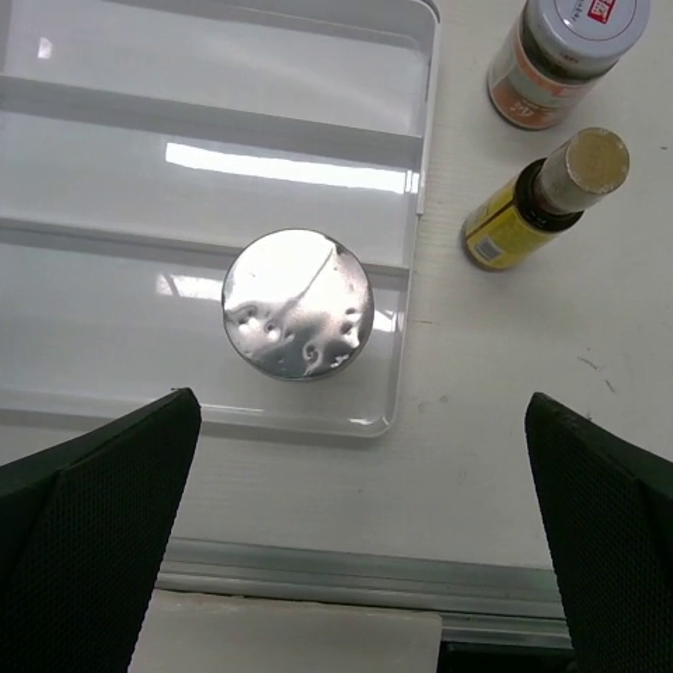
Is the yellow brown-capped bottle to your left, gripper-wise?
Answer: no
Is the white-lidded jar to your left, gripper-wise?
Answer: no
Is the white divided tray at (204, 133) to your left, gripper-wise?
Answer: yes
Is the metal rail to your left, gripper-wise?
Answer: yes
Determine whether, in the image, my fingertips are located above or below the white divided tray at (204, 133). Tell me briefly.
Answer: The fingertips appear below the white divided tray at (204, 133) in the image.
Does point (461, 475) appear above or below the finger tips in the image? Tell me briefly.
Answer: In the image, point (461, 475) is below the finger tips.
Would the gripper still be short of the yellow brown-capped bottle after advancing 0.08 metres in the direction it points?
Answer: yes
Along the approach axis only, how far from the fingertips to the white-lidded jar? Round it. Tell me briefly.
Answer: Close to 0.22 metres.
